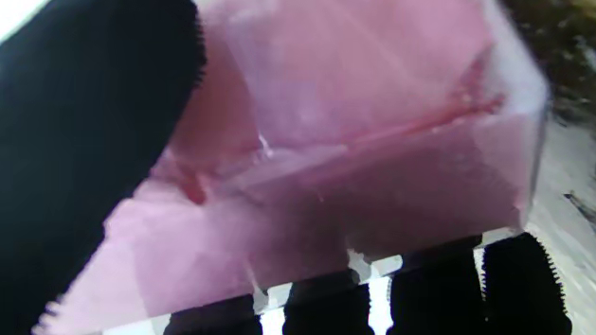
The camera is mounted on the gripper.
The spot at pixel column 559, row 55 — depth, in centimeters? ~9.7 cm
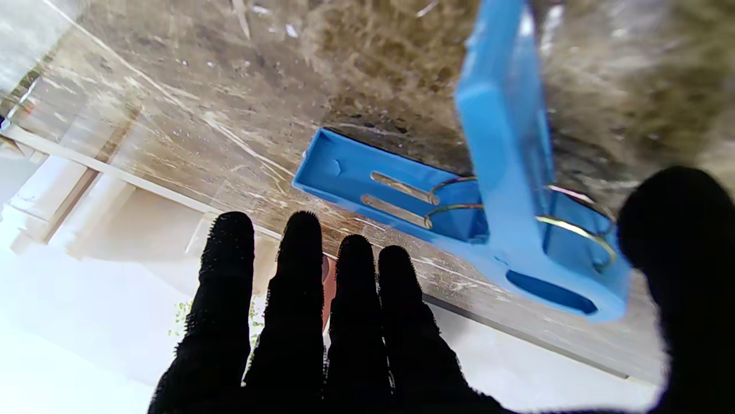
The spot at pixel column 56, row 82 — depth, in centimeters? ~21.7 cm
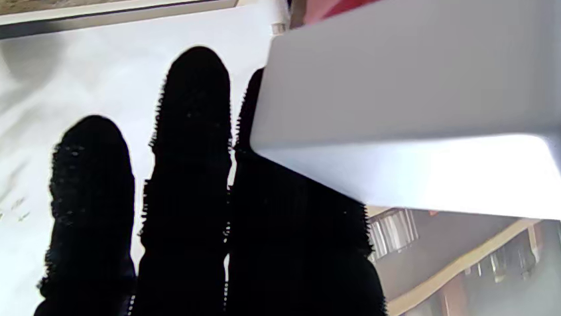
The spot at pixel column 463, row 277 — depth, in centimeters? ~87.4 cm
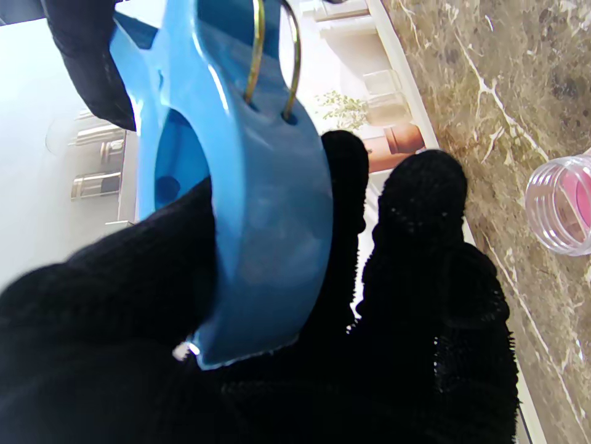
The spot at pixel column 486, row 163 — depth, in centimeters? ~46.5 cm
